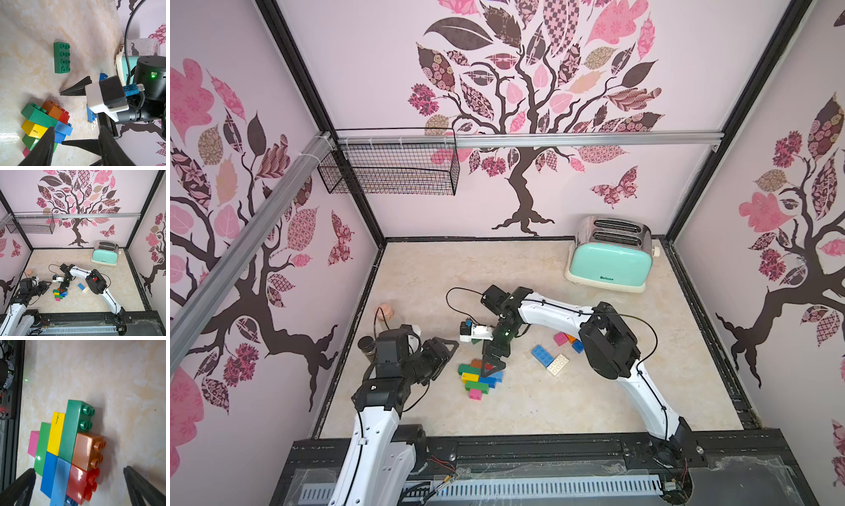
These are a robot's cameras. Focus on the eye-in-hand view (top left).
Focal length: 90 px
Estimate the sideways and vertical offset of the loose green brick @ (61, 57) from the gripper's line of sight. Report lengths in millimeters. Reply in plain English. 30 millimeters to the left and 37 millimeters up in the tool frame.
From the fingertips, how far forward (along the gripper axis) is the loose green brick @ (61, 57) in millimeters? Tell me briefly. Around 137 millimeters forward.
